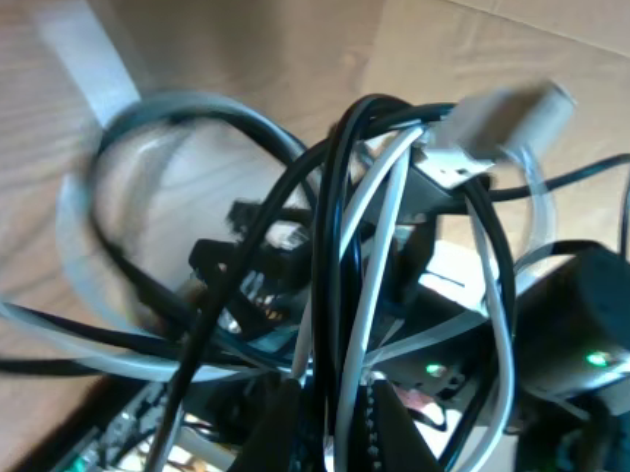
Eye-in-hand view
### Please report the distance between the lens and the spot at (315, 41). [cm] Reply in plain English.
Roughly 55 cm from the viewpoint.

### Find the distance between the spot at (31, 322) and the camera. [cm] Reply in plain English.
28 cm.

### I'd like the distance from the camera to the spot at (551, 47). [cm] Reply in plain English.
I'd say 72 cm.

